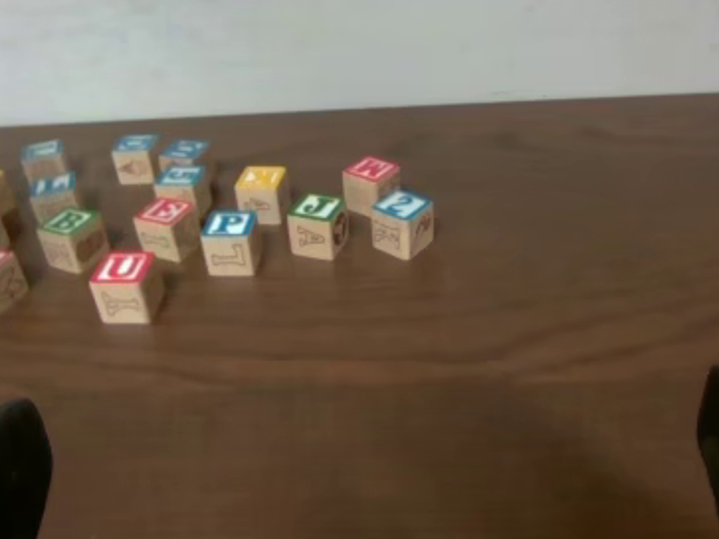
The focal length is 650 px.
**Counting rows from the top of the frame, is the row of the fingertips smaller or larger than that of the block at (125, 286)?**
larger

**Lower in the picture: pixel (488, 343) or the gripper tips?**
the gripper tips

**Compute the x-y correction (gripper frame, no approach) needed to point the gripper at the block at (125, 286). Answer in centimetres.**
left 12.9, down 11.8

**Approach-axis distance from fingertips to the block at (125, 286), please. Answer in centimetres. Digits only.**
23.5

